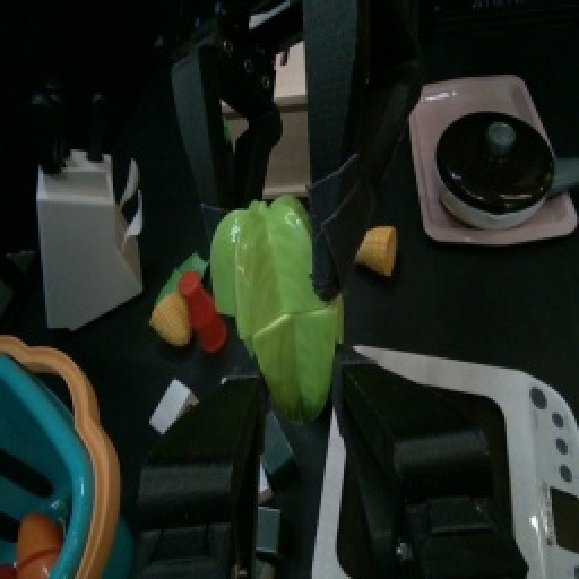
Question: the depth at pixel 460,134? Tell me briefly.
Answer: Pixel 460,134 is at a depth of 0.392 meters.

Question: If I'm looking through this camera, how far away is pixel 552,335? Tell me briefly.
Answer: The picture puts pixel 552,335 at a depth of 0.315 meters.

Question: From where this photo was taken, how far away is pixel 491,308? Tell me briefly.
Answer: The distance from the camera to pixel 491,308 is 0.338 meters.

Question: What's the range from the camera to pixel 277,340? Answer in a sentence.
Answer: From the viewpoint of this photo, pixel 277,340 is 0.114 meters away.

